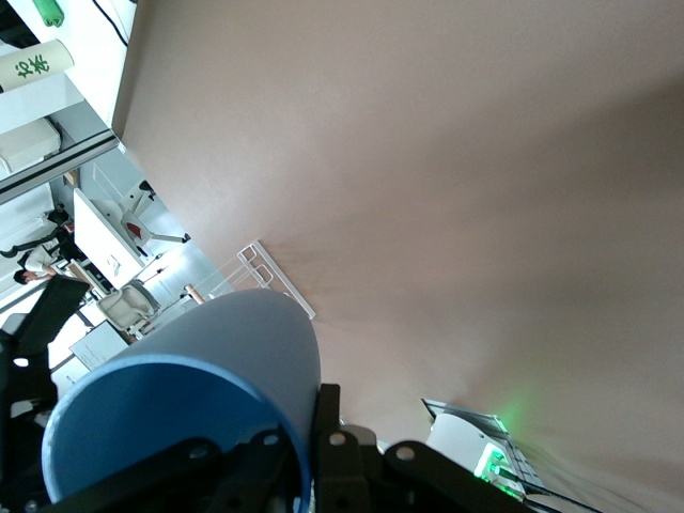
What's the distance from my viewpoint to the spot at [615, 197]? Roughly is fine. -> 383 mm
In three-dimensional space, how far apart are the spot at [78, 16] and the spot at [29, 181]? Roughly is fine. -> 404 mm
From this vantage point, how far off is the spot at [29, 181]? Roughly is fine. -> 986 mm
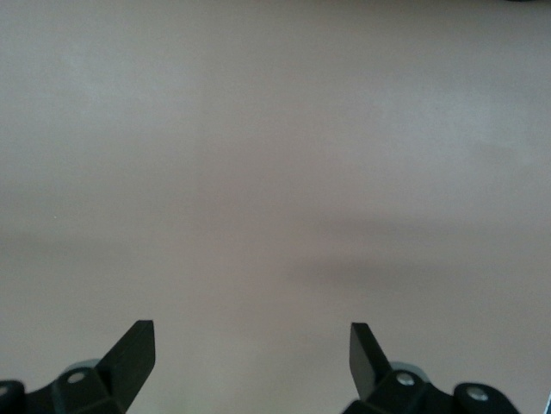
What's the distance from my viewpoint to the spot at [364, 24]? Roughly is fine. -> 516 mm
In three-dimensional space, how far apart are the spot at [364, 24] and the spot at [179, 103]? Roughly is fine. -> 314 mm
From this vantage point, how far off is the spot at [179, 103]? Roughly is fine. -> 521 mm
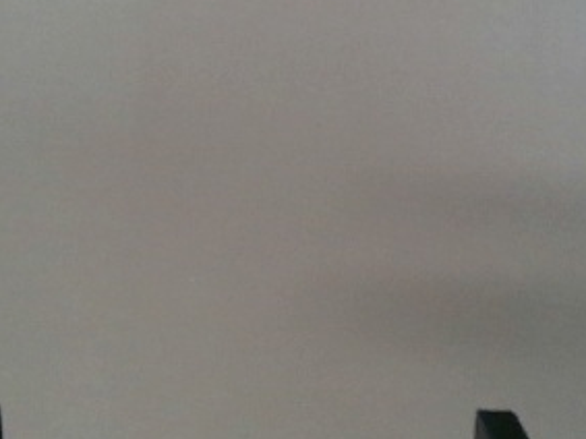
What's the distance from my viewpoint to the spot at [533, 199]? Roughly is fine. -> 584 mm
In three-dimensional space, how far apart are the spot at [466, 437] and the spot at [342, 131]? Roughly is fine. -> 260 mm
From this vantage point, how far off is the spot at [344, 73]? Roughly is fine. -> 552 mm
